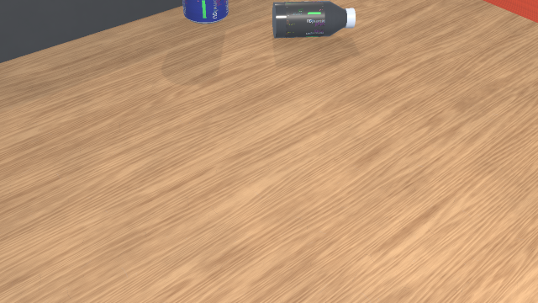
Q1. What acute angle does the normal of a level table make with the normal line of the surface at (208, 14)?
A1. 90°

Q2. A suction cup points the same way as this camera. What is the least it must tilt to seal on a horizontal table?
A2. 47°

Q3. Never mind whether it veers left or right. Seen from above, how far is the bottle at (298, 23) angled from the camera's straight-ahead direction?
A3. 83°

